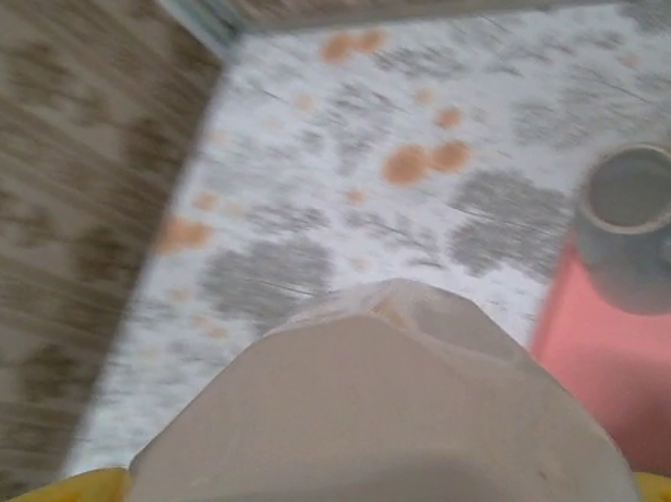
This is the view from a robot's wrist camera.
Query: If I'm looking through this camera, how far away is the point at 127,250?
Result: 706 mm.
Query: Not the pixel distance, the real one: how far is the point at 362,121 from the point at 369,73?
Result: 54 mm.
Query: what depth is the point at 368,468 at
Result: 65 mm.
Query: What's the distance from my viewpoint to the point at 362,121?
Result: 556 mm.
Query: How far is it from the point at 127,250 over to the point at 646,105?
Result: 564 mm.
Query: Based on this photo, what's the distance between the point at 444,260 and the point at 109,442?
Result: 380 mm.
